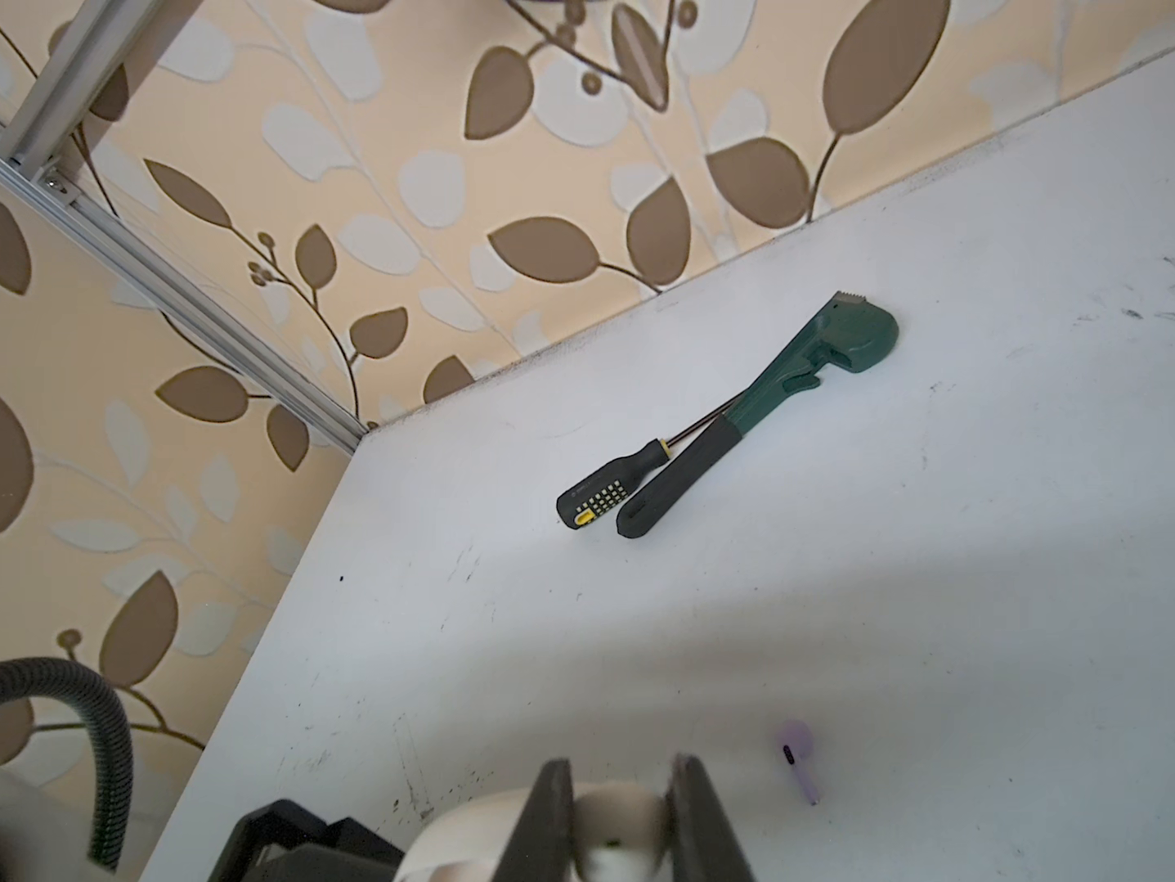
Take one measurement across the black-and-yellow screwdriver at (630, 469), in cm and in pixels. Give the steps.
Real size: about 15.9 cm
Edges: (561, 519), (740, 393)
Size in pixels = sqrt((740 - 561)^2 + (519 - 393)^2) = 219 px
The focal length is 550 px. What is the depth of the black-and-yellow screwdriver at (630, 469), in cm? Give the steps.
Distance = focal length * real size / size in pixels = 550 * 15.9 / 219 = 39.9 cm
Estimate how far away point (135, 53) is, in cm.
49.0
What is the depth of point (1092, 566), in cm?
23.8
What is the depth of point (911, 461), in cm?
31.1
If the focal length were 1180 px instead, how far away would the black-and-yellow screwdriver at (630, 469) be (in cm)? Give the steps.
Distance = focal length * real size / size in pixels = 1180 * 15.9 / 219 = 85.7 cm
